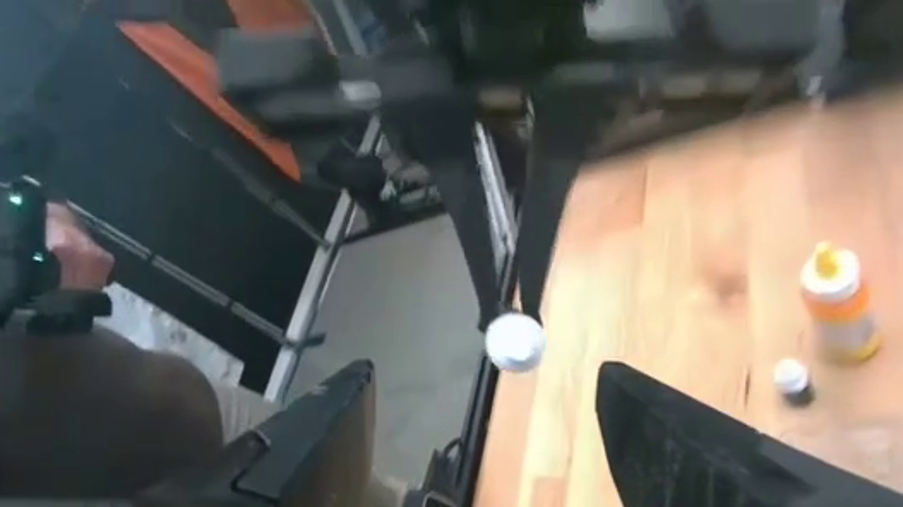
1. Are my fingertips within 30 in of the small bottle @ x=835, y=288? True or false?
true
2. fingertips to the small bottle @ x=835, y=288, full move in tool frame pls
right 8.9 in, down 1.9 in, forward 8.3 in
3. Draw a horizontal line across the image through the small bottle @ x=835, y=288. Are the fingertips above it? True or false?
false
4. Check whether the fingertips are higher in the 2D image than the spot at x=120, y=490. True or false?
true
